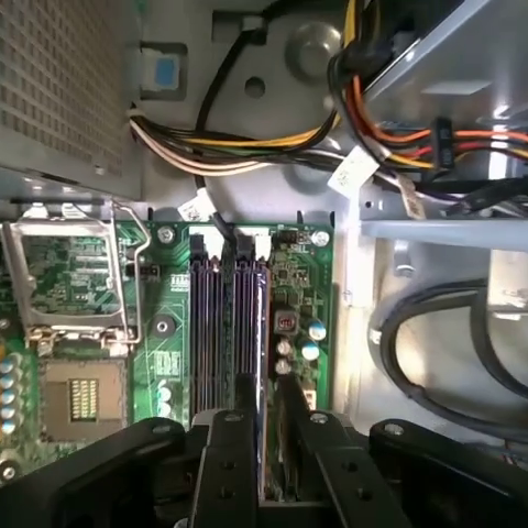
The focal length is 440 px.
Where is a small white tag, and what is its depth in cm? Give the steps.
Pixel: (356, 169)
Edge pixels: (340, 193), (367, 153)
Size in pixels = sqrt((367 - 340)**2 + (193 - 153)**2) = 48 px
Real size ~ 1.9 cm
Distance = focal length * real size / size in pixels = 440 * 1.9 / 48 = 17.4 cm
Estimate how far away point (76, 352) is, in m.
0.20
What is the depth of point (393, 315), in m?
0.22
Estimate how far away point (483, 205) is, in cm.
12.2
